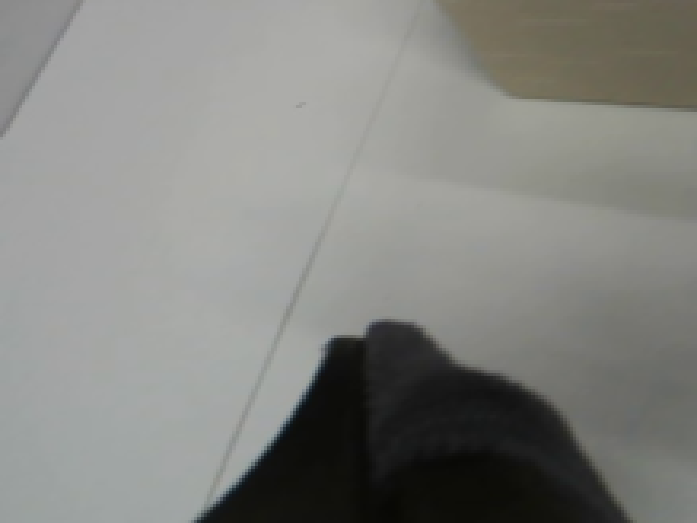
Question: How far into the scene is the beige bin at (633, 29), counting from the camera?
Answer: 446 millimetres

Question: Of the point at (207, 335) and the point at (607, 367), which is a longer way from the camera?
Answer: the point at (207, 335)

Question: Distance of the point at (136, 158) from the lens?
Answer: 852 millimetres

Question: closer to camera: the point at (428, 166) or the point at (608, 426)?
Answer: the point at (608, 426)

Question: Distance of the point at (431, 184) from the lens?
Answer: 626 millimetres

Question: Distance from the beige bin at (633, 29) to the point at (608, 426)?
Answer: 259 millimetres

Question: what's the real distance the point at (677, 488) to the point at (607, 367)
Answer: 84 millimetres

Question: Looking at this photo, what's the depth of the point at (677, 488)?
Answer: 451 millimetres

